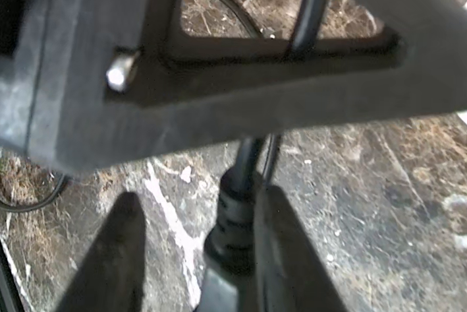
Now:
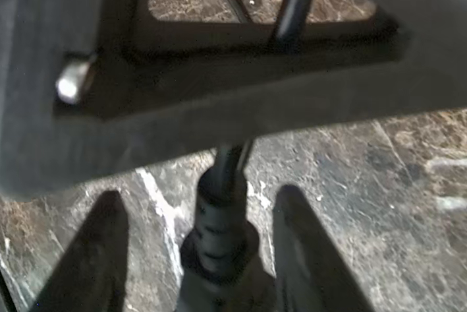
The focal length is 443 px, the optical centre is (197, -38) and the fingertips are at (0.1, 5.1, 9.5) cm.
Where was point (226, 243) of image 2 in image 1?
[244, 240]
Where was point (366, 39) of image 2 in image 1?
[371, 52]
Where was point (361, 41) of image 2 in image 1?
[367, 52]
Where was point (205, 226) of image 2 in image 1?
[227, 220]
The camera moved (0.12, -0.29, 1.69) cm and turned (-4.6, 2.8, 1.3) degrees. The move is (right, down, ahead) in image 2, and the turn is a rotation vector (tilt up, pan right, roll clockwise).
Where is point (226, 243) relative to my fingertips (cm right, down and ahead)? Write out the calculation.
Match in image 1: (244, 240)
Lens distortion: small
Corrected for the turn = (244, 240) rotated by (4.6, -2.8, -1.3) degrees = (226, 191)
Parallax in y = 191 − 243 = -52 px
Pixels from centre = 191 − (-38) = 229 px
Depth = (focal length × move down − pixels from centre × move ahead) / parallax = (443 × (-0.29) − 229 × 1.69) / (-52) = (-128.47 − 387.01) / (-52) = -515.48 / (-52) = 9.9 cm
Right of the camera ≈ 0.6 cm
Down from the camera ≈ 5.9 cm
From the fingertips = (right, down, depth) − fingertips = (0.6, 5.9, 9.9) − (0.1, 5.1, 9.5) = (0.5, 0.8, 0.4) cm
Would closing now pinch that exact spot? yes
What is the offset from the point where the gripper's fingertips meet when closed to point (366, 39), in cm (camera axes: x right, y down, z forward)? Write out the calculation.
Match in image 1: (371, 52)
Lens distortion: small
Corrected for the turn = (371, 52) rotated by (4.6, -2.8, -1.3) degrees = (346, 11)
Parallax in y = 11 − 39 = -28 px
Pixels from centre = 11 − (-38) = 49 px
Depth = (focal length × move down − pixels from centre × move ahead) / parallax = (443 × (-0.29) − 49 × 1.69) / (-28) = (-128.47 − 82.81) / (-28) = -211.28 / (-28) = 7.5 cm
Right of the camera = (x − centre x) × depth / focal length = (366 − 197) × 7.5 / 443 = 2.9 cm
Down from the camera = (y − centre y) × depth / focal length = (39 − (-38)) × 7.5 / 443 = 1.3 cm
From the fingertips = (right, down, depth) − fingertips = (2.9, 1.3, 7.5) − (0.1, 5.1, 9.5) = (2.8, -3.8, -2.0) cm
Would closing now pinch that exact spot? no
